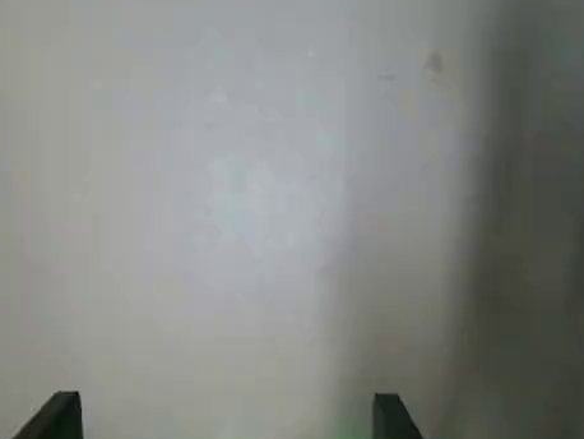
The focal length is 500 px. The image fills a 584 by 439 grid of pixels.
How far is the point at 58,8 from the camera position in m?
0.55

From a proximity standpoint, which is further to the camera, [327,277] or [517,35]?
[327,277]

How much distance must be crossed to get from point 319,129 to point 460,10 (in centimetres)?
17.5

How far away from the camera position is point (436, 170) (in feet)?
1.77

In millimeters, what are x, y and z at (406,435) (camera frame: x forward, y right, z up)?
(115, 27, -51)

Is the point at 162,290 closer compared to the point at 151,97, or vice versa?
the point at 151,97

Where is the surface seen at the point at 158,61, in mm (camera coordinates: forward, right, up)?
(548, -149, 175)

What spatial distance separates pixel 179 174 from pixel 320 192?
6.65 inches

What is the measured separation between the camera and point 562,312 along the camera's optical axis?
567 millimetres

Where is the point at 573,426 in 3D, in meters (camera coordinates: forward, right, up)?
(0.609, 0.339, -0.251)

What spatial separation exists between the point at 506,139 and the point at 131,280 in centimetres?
47.5

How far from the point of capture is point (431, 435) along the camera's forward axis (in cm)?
64.5

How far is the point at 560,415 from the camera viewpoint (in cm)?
60.7

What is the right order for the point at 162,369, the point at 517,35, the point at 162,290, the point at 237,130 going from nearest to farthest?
the point at 517,35
the point at 237,130
the point at 162,290
the point at 162,369

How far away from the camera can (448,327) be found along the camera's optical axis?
0.59m

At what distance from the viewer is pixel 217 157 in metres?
0.57

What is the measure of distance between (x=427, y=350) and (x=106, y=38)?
0.52 metres

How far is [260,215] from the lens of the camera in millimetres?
586

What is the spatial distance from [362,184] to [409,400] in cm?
29.0

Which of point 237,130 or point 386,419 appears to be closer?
point 386,419

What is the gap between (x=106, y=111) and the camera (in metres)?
0.57

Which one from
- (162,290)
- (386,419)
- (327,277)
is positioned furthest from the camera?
(162,290)

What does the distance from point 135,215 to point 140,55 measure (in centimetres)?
19.0
